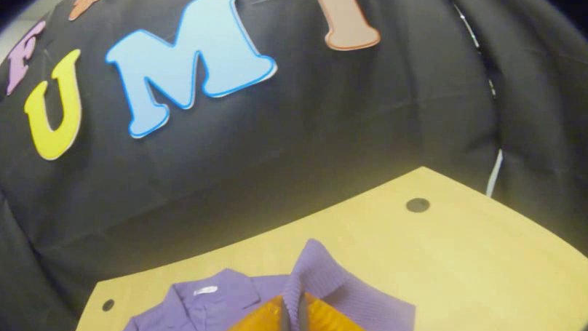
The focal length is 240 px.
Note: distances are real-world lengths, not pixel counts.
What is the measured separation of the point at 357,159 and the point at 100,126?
62.9 cm

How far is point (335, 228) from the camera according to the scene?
46.5 cm

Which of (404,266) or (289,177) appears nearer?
(404,266)

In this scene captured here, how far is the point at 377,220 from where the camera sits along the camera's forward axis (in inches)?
17.57

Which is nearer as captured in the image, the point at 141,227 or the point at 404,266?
the point at 404,266

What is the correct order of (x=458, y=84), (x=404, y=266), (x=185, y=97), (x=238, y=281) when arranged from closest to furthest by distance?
(x=404, y=266) → (x=238, y=281) → (x=185, y=97) → (x=458, y=84)

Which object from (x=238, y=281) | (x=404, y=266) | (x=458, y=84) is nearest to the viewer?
(x=404, y=266)

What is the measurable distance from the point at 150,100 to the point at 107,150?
0.586 ft

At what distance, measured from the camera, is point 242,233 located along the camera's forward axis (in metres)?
0.536

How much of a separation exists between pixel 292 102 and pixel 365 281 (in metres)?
0.396

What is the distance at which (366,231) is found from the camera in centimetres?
42.5

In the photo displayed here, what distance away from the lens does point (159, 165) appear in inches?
17.98

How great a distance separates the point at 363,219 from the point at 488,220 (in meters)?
0.270

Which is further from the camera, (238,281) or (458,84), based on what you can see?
(458,84)

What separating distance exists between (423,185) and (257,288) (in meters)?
0.458

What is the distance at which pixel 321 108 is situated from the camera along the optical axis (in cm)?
47.6

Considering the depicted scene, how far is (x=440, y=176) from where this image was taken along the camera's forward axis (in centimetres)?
51.7

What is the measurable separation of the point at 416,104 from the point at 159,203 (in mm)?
682

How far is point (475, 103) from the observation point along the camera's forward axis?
0.481m

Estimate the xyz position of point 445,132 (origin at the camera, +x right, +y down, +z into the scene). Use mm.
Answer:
(398, -113, 523)

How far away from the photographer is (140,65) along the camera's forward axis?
388 millimetres

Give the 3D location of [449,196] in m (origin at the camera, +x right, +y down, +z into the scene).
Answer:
(0.347, 0.067, 0.434)

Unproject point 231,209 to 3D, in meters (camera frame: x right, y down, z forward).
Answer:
(-0.143, 0.112, 0.513)
